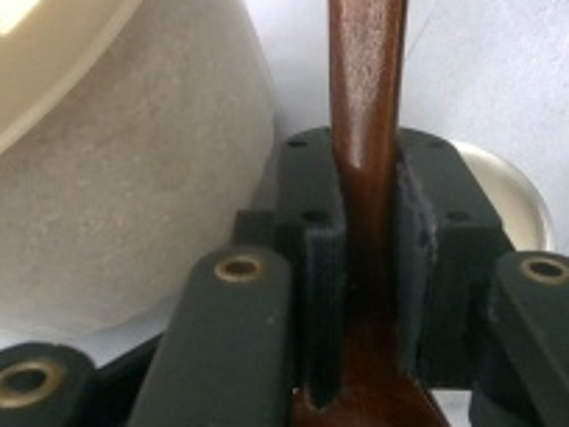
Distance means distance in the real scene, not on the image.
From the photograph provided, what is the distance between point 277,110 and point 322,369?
0.666 ft

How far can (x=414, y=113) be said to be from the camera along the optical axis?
0.25m

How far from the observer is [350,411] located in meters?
0.10

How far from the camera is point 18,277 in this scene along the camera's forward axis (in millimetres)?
178

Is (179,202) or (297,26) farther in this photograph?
(297,26)

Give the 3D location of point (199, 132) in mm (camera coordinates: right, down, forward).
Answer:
(-26, -25, 190)

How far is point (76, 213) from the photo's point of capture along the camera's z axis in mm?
169

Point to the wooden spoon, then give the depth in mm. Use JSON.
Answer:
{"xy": [369, 82], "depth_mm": 98}

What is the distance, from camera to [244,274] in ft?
0.28

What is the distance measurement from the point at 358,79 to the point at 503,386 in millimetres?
52

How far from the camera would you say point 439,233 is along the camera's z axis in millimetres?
83

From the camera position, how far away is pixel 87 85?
5.76 inches

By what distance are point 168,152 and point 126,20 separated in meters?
0.05

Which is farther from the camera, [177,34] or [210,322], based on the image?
[177,34]

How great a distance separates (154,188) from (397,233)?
100mm

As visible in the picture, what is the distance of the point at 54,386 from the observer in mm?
65

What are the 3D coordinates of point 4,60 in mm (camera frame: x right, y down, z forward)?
(-53, -29, 120)

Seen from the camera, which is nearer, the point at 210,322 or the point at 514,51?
the point at 210,322
